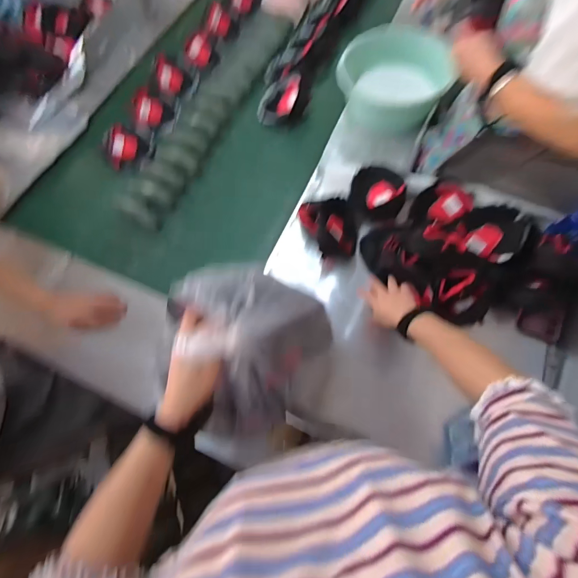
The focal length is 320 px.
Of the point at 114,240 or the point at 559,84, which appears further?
the point at 114,240

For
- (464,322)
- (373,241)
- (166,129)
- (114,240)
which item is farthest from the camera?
(166,129)

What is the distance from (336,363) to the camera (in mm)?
668

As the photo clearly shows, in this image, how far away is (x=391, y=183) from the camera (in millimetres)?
825

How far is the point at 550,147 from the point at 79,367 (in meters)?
1.06

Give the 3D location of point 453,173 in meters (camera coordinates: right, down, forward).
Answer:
(0.383, -0.269, 0.752)

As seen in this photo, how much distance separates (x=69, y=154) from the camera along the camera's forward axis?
1058mm

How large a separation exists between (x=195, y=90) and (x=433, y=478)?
124.1 cm

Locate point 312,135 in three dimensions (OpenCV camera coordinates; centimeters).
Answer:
(7.4, -47.6, 100.3)

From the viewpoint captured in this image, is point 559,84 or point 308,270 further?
point 308,270

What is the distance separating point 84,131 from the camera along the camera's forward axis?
3.565 ft

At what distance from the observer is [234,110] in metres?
1.02

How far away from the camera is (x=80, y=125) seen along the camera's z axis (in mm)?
1085

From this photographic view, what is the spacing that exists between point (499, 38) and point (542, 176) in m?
0.38

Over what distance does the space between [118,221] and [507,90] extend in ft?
3.12

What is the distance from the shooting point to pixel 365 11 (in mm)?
1210

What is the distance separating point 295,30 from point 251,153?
57.9cm

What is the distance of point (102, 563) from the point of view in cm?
31.3

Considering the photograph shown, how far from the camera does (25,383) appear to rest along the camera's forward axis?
798 mm

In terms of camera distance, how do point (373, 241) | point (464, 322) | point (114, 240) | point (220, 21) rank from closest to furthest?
point (464, 322)
point (373, 241)
point (114, 240)
point (220, 21)

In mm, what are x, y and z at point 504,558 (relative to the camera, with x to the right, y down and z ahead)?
(134, 168, 201)

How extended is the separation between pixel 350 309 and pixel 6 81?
133.1cm

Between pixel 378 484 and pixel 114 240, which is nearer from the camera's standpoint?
pixel 378 484
